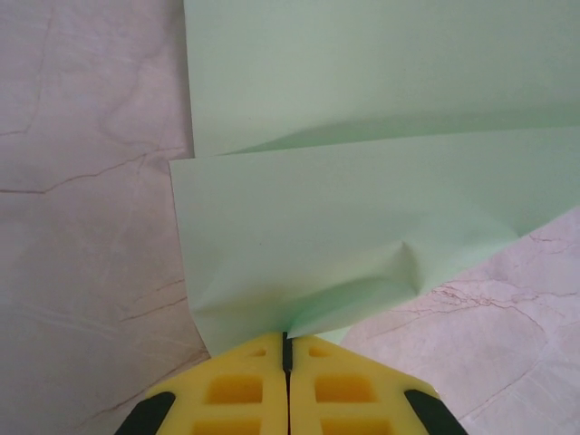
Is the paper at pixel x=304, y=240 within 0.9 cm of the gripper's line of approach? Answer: no
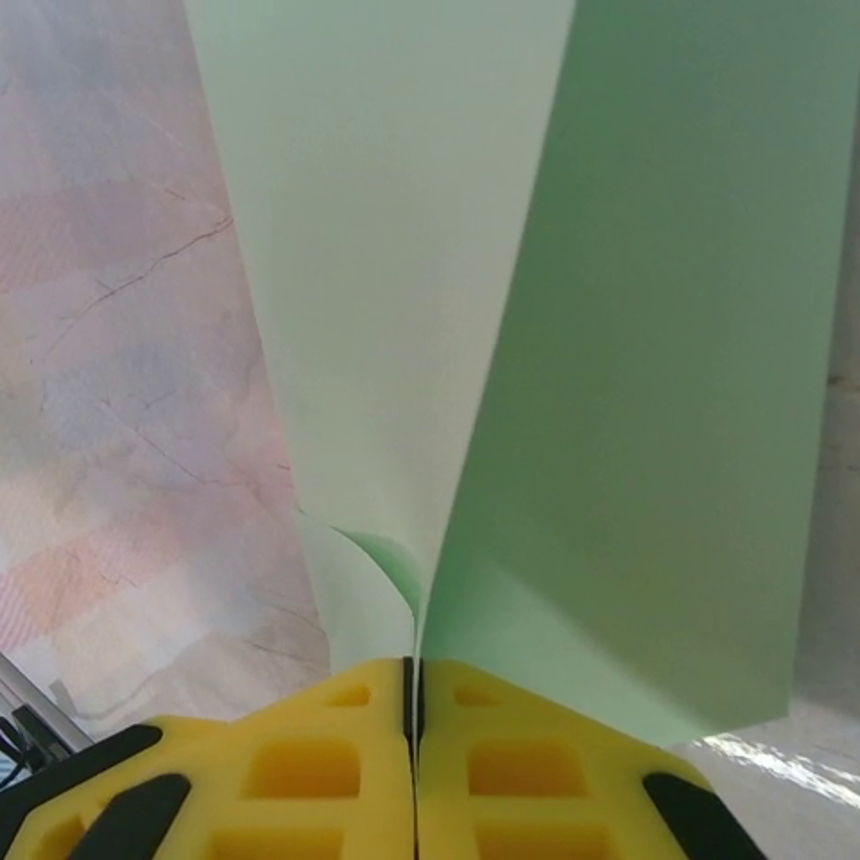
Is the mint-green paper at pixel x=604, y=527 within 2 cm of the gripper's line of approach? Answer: no
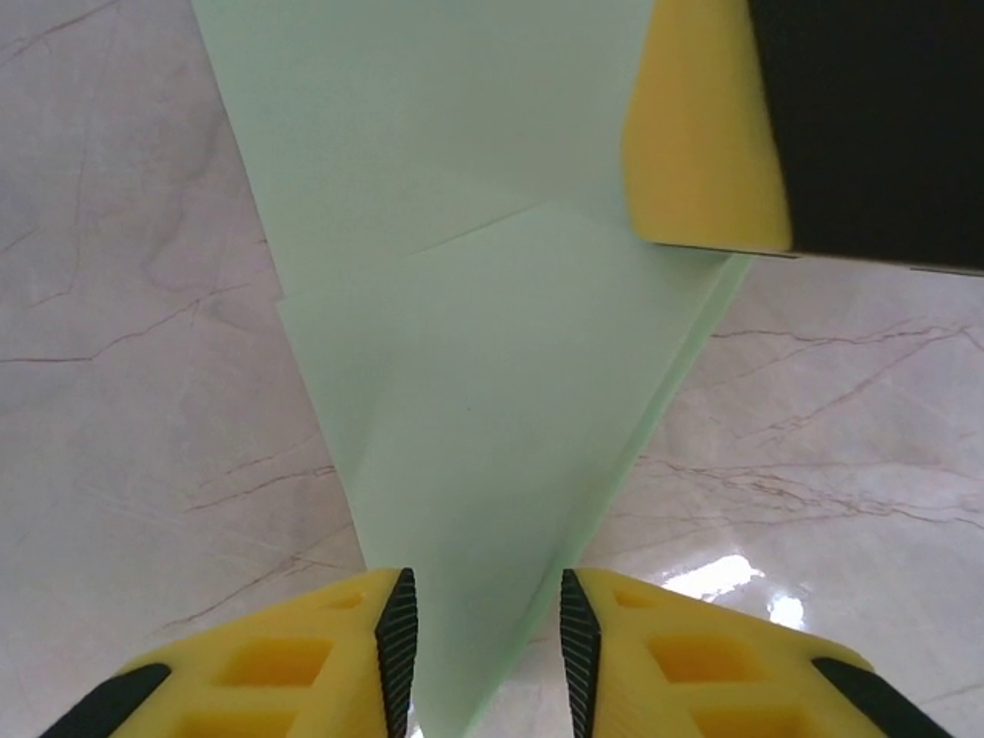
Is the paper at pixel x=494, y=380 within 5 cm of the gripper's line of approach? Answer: yes
